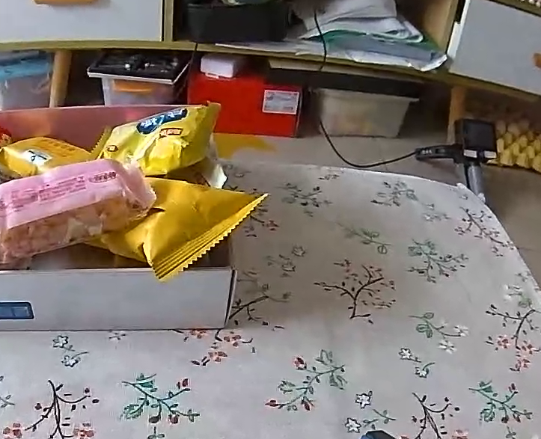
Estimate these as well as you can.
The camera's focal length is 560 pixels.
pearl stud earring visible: No.
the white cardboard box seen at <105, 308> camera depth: 286 mm.
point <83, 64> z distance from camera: 1103 mm.
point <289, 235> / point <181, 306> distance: 118 mm.
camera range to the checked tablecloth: Not found.
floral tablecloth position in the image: <390, 323>
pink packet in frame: Yes.
